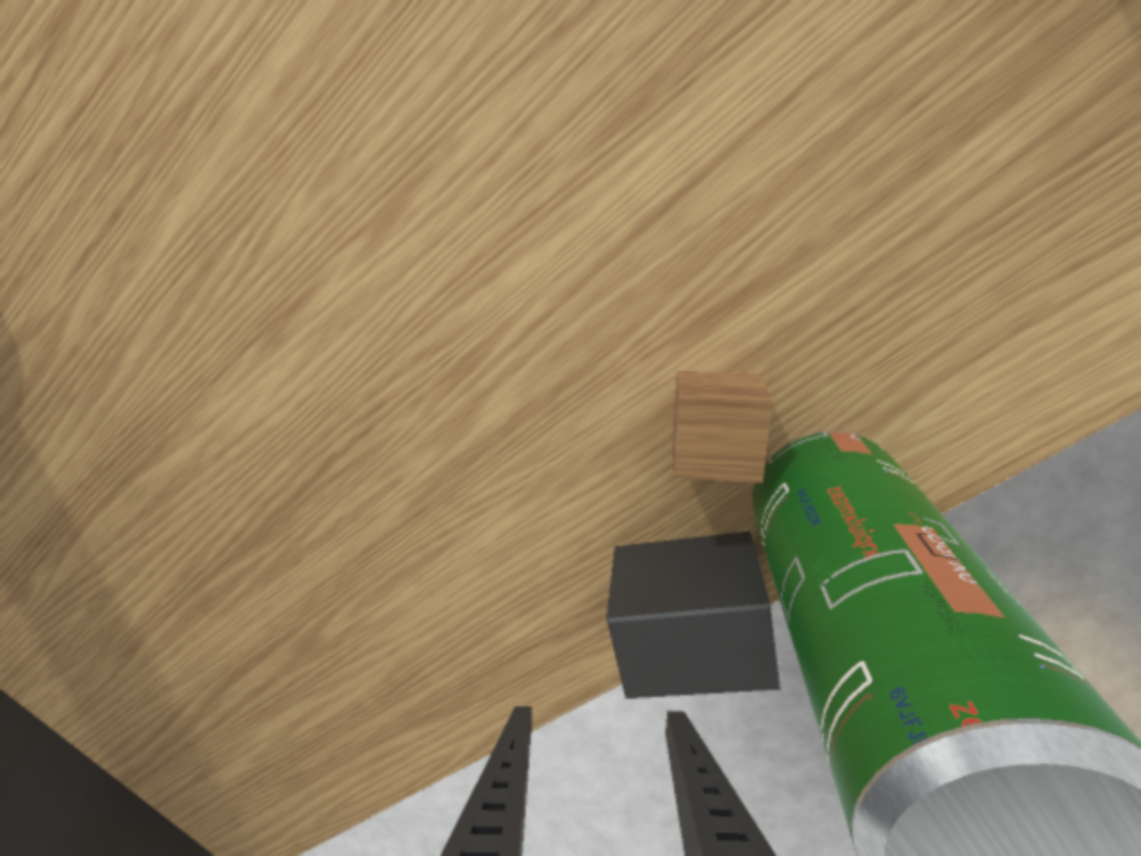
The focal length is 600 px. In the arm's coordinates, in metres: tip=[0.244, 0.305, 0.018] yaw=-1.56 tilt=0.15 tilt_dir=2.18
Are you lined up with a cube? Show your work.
Cube: at (721, 427)
Going straight down, the gripper lands at: (622, 497)
Offset right in the picture ≈ 0.029 m
Offset up in the picture ≈ 0.045 m
Picture right, in the arm's axes = (cos(yaw), sin(yaw)) = (cos(-1.56), sin(-1.56)) = (0.011, -1.000)
Picture up, in the arm's axes = (-sin(yaw), cos(yaw)) = (1.000, 0.011)
Move = offset right × picture right + offset up × picture up = 0.029 × (0.011, -1.000) + 0.045 × (1.000, 0.011) = (0.045, -0.029) m
Target = tip + move = (0.244, 0.305) + (0.045, -0.029) = (0.289, 0.276) m
Length of the move = √(0.045² + (-0.029)²) = 0.054 m
Lined up (within 0.02 m)? 0.054 ≥ 0.02, so no
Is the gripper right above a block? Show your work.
Block: at (690, 617)
Going straight down, the gripper lands at: (622, 497)
Offset right in the picture ≈ 0.026 m
Offset up in the picture ≈ -0.017 m
Picture right, in the arm's axes = (cos(yaw), sin(yaw)) = (cos(-1.56), sin(-1.56)) = (0.011, -1.000)
Picture up, in the arm's axes = (-sin(yaw), cos(yaw)) = (1.000, 0.011)
Move = offset right × picture right + offset up × picture up = 0.026 × (0.011, -1.000) + (-0.017) × (1.000, 0.011) = (-0.017, -0.026) m
Target = tip + move = (0.244, 0.305) + (-0.017, -0.026) = (0.227, 0.279) m
Length of the move = √((-0.017)² + (-0.026)²) = 0.031 m
Lined up (within 0.02 m)? 0.031 ≥ 0.02, so no
